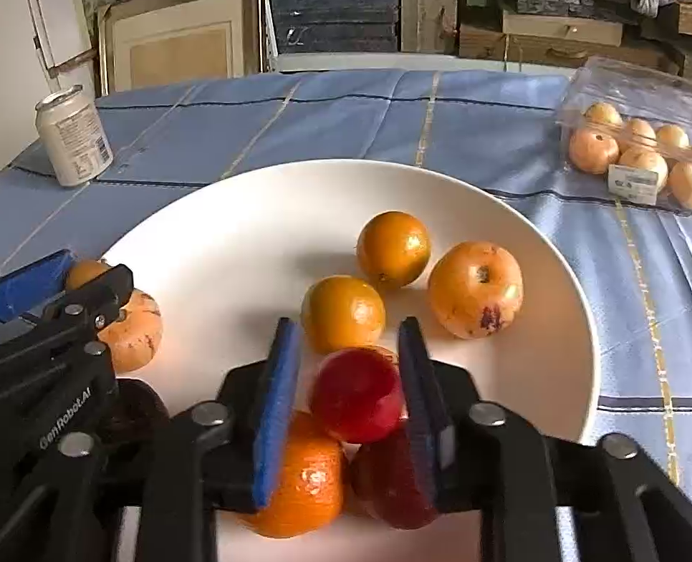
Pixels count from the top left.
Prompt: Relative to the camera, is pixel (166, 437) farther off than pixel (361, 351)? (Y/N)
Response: N

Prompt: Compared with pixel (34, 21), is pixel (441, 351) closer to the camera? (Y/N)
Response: Y

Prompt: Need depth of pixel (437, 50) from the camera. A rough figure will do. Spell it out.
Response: One thousand one hundred twenty-five millimetres

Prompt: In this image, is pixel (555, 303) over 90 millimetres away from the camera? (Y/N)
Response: Y

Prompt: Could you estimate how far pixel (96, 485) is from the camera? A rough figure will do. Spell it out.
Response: Sixty-four millimetres

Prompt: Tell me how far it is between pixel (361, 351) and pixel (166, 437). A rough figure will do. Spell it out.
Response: Seventy-four millimetres

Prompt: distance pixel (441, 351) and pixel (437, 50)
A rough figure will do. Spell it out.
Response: One thousand one hundred seventy-two millimetres

